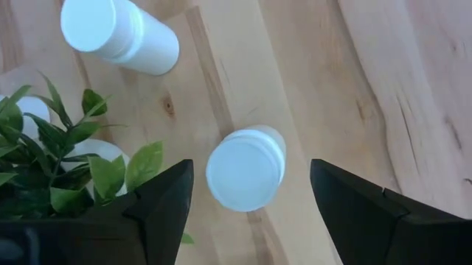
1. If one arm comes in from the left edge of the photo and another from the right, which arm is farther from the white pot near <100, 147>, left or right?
right
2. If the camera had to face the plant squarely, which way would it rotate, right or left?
left
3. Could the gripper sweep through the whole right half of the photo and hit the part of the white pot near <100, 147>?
no
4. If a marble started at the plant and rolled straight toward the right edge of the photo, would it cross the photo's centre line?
yes
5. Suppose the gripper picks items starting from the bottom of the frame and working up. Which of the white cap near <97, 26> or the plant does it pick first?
the plant
